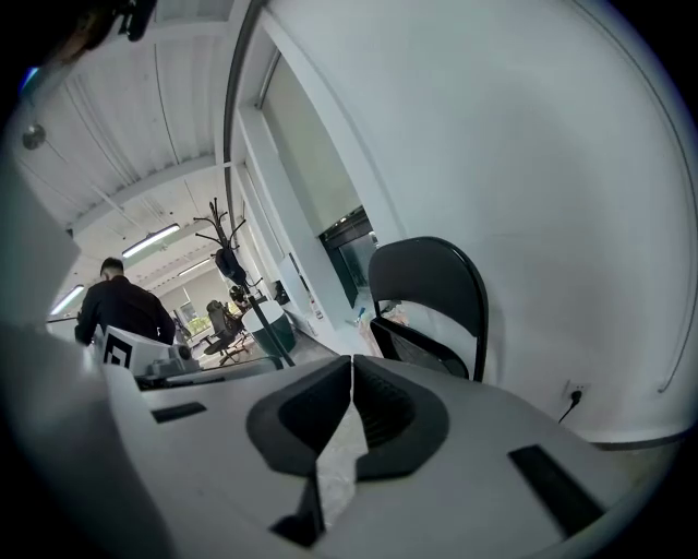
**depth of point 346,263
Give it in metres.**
It's about 1.424 metres away.

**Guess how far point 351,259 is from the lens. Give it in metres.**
Depth: 1.409 metres.

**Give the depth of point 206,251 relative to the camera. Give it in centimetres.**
Maybe 426.6 centimetres.

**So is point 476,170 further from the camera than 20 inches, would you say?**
No.

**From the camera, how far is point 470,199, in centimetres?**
30.4 centimetres from the camera.

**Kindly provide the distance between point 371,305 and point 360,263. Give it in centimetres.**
Straight line: 37.0 centimetres.

